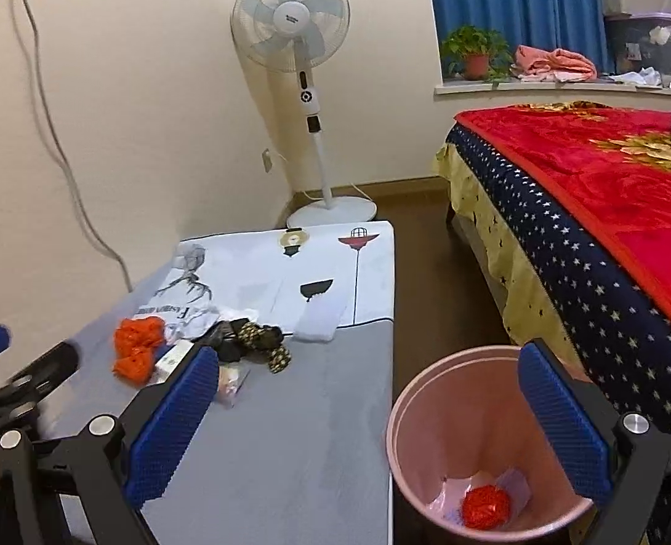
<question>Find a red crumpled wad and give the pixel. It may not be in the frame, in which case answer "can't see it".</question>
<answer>(486, 508)</answer>
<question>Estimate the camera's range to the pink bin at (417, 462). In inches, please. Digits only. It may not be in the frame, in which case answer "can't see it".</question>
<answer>17.7</answer>
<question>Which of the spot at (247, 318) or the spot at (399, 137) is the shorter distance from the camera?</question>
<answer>spot at (247, 318)</answer>
